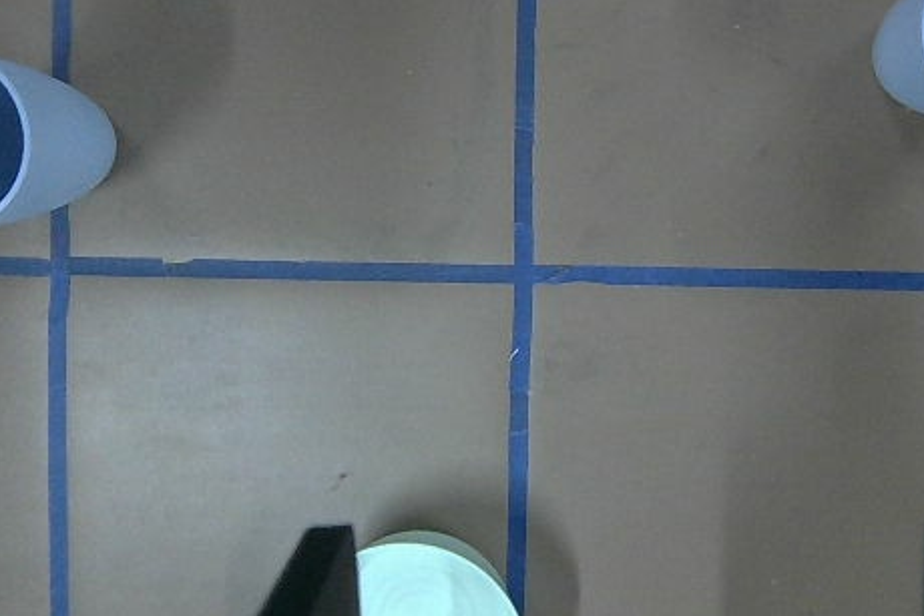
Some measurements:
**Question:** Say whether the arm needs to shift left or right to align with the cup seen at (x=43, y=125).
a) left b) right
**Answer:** a

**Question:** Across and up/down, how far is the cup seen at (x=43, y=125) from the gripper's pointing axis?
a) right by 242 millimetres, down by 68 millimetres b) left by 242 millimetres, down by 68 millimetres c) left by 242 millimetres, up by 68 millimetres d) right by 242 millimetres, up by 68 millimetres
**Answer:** c

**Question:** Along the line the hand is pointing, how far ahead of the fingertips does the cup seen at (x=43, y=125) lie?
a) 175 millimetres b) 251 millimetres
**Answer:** b

